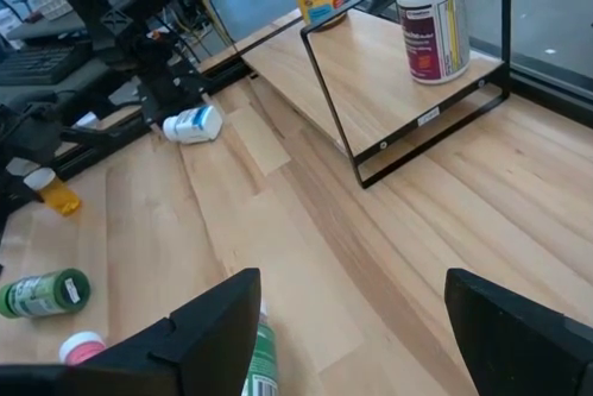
The white magenta-labelled bottle located at column 434, row 38: how far in front of the fingers, along the direction the hand points (mm)? Answer in JSON.
Answer: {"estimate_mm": 319}
what's the side-to-side gap from the fingers to the white magenta-labelled bottle located at column 434, row 38
(Unit: mm) Answer in JSON. Count right as positive.
Answer: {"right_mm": 100}
Using the camera on my hand, how far up or down is the white magenta-labelled bottle located at column 434, row 38 from where I point (mm)? Answer in JSON. Count up as positive.
Answer: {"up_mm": 87}
